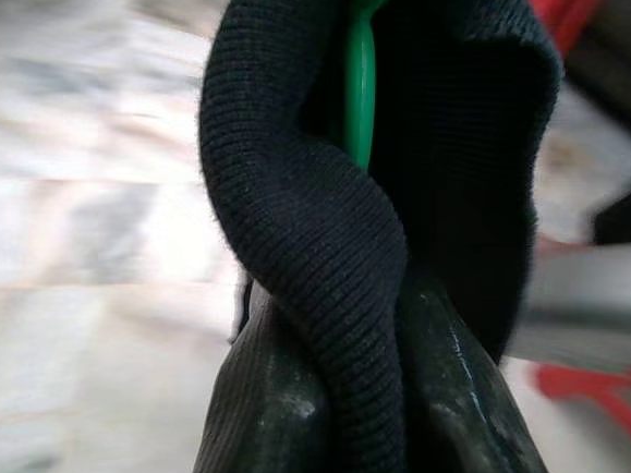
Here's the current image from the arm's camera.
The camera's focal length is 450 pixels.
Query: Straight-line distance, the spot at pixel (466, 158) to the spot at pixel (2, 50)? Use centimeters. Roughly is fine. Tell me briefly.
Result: About 126cm.
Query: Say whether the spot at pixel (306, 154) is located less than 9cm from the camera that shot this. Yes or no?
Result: yes
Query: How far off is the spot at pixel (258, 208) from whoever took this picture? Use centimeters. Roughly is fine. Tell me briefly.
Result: 6cm from the camera.
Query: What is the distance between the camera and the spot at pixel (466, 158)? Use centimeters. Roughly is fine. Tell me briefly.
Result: That's 8cm.
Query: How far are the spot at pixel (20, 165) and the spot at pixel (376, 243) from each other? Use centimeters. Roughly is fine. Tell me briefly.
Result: Close to 103cm.
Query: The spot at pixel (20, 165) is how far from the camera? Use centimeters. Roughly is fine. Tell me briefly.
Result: The spot at pixel (20, 165) sits about 88cm away.
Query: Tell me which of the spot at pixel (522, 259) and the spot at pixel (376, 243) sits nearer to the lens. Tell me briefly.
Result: The spot at pixel (376, 243) is closer to the camera.
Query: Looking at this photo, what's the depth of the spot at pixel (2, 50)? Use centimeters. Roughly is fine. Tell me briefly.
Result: Around 101cm.
